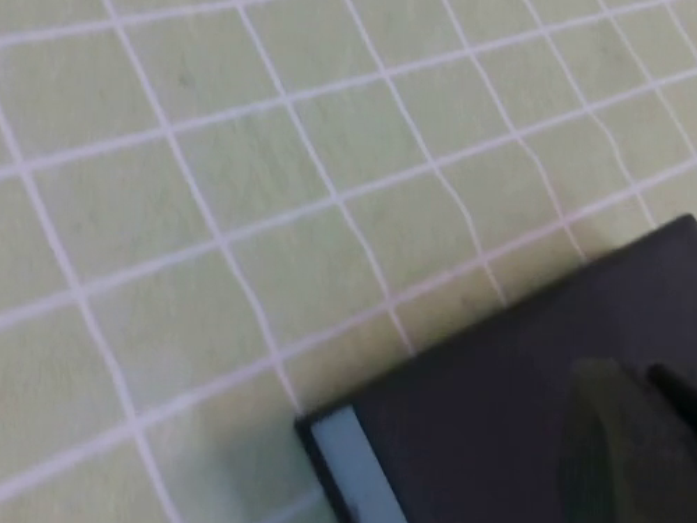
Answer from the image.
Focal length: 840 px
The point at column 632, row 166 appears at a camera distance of 36.7 cm.
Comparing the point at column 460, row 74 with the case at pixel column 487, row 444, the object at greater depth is the point at column 460, row 74.
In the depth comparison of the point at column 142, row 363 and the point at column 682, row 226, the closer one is the point at column 142, row 363.
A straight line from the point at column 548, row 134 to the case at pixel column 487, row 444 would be 15.3 cm long.
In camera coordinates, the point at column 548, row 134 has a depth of 35.0 cm.
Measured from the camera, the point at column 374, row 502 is 23.5 cm away.
